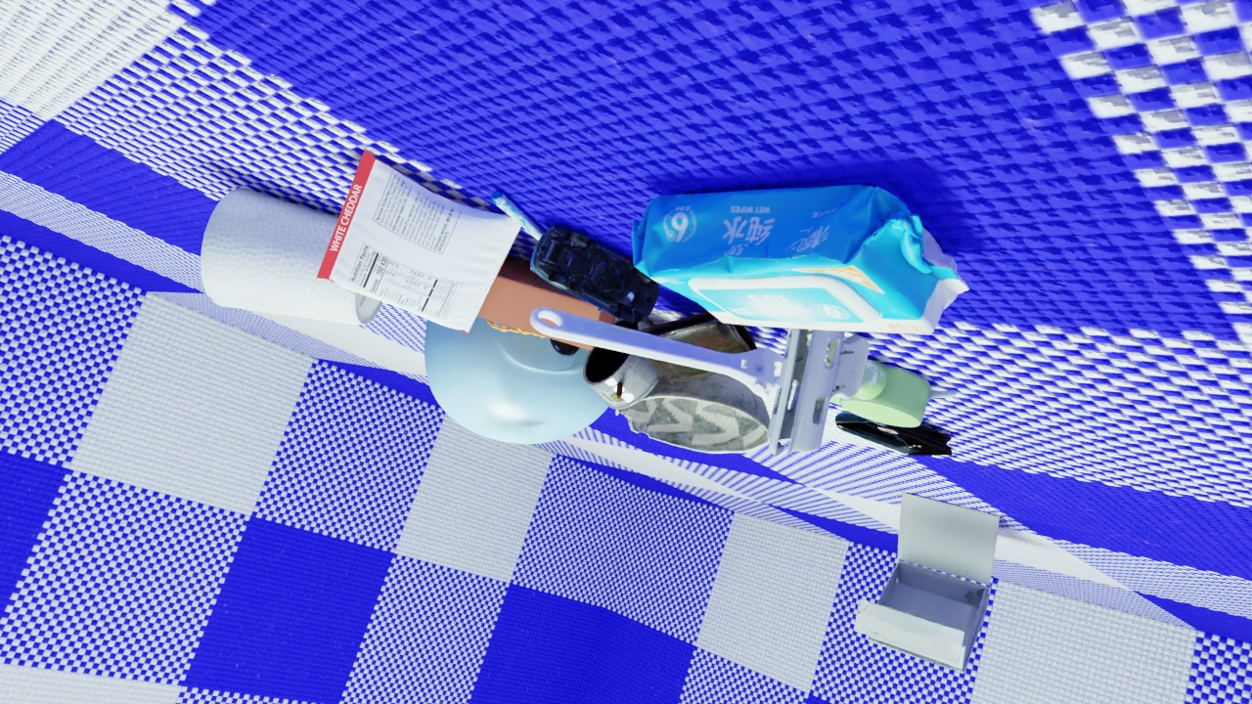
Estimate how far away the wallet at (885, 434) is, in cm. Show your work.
Endpoints: (836, 425), (950, 437)
Actual size ≈ 13.6 cm
Apparent size = √((950 - 836)² + (437 - 425)²) = 115 px
Focal length ≈ 900 px
Depth = focal length × actual size / apparent size = 900 × 13.6 / 115 = 106.4 cm
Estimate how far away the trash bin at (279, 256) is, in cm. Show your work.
Endpoints: (200, 272), (381, 304)
Actual size ≈ 20.0 cm
Apparent size = √((381 - 200)² + (304 - 272)²) = 184 px
Depth = focal length × actual size / apparent size = 900 × 20.0 / 184 = 97.8 cm
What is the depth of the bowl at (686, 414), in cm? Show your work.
Endpoints: (620, 413), (768, 414)
Actual size ≈ 17.1 cm
Apparent size = √((768 - 620)² + (414 - 413)²) = 148 px
Depth = focal length × actual size / apparent size = 900 × 17.1 / 148 = 104.0 cm
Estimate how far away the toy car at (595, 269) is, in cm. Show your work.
Endpoints: (536, 242), (655, 303)
Actual size ≈ 11.8 cm
Apparent size = √((655 - 536)² + (303 - 242)²) = 134 px
Depth = focal length × actual size / apparent size = 900 × 11.8 / 134 = 79.3 cm
